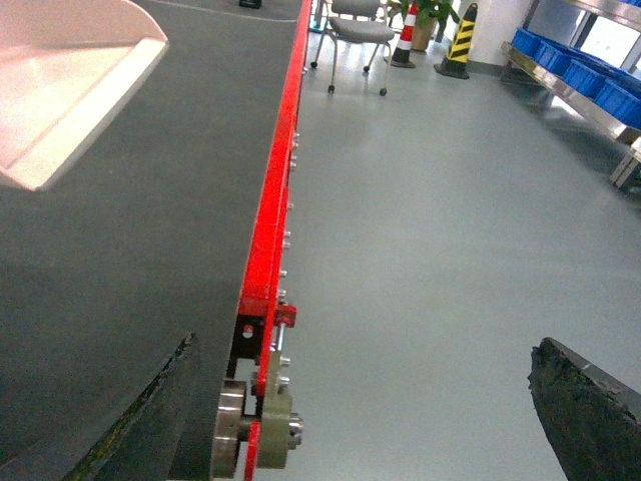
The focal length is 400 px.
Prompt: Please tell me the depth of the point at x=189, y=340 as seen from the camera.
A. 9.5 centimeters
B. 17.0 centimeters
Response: A

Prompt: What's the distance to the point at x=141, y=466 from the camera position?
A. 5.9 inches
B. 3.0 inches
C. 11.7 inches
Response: B

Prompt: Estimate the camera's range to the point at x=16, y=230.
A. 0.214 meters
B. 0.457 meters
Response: B

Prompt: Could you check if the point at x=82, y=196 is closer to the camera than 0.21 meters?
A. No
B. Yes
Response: A

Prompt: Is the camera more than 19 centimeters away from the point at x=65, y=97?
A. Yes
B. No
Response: A

